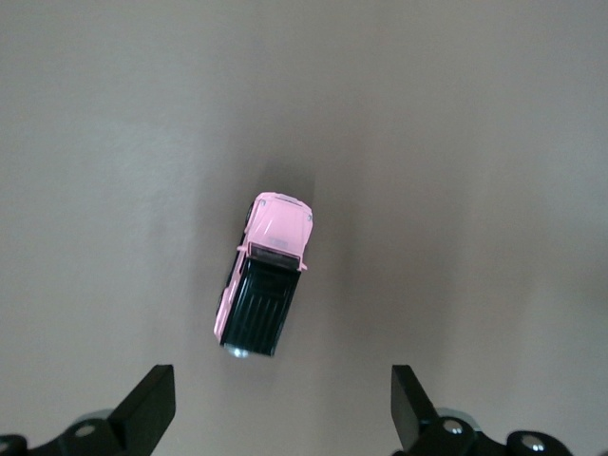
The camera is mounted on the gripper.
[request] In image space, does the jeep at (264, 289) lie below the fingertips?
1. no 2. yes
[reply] 1.
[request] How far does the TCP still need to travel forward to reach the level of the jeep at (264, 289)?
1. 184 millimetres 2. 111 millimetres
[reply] 2.
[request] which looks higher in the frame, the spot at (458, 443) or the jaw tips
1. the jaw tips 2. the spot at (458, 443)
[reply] 1.
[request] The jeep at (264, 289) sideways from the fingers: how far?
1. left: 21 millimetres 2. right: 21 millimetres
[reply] 1.
